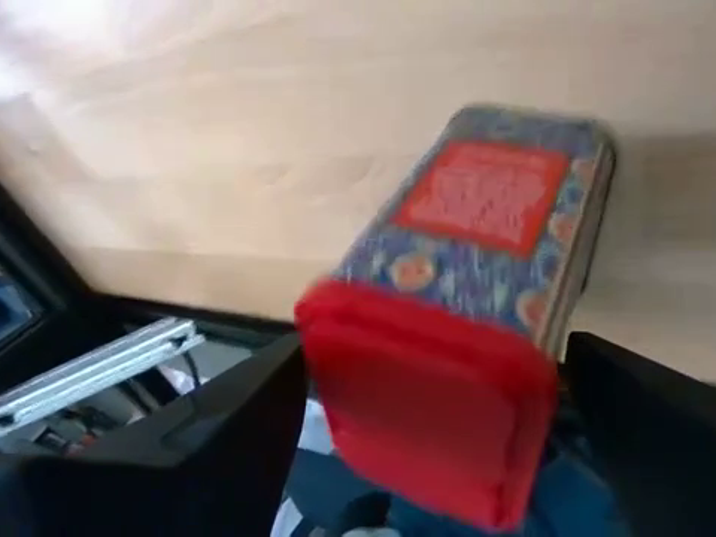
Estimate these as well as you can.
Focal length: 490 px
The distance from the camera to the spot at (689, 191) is 0.12 meters.
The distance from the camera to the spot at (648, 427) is 0.07 meters.
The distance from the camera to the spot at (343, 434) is 0.11 meters.
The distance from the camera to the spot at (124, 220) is 0.29 meters.
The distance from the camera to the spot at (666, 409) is 0.07 meters.
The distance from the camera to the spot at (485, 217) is 0.09 meters.
